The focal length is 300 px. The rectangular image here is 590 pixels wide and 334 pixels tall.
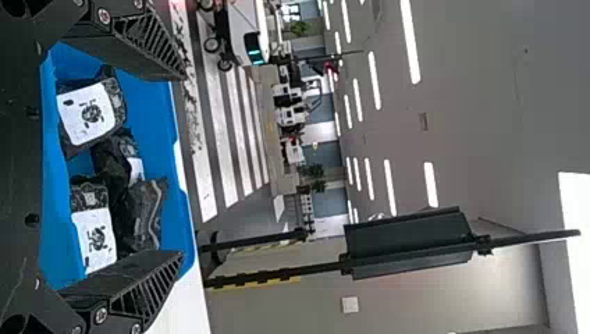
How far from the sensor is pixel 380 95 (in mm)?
6333

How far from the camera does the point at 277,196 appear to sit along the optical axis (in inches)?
299.97

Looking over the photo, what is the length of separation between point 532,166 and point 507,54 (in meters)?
0.976

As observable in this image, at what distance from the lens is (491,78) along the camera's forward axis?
2.798 meters

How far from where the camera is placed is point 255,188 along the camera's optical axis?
511.2cm

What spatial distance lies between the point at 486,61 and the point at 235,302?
10.420 ft

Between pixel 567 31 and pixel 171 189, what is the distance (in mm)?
2676

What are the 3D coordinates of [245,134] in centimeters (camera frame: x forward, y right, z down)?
(492.5, -81.2, -51.7)

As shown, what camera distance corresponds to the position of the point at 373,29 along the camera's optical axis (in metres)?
6.040

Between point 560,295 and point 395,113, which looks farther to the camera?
point 395,113

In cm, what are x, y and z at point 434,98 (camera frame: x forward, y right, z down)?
(396.7, 184.5, -89.9)

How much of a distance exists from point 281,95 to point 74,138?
9.496 meters

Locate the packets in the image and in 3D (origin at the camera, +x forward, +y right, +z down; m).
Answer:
(145,212), at (0.394, -0.197, 0.061)

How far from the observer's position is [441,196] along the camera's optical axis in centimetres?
410.6

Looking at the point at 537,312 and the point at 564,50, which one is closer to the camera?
the point at 564,50

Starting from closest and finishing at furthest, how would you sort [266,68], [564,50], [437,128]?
1. [564,50]
2. [437,128]
3. [266,68]

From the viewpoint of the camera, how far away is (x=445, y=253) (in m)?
1.672

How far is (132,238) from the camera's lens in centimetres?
38.1
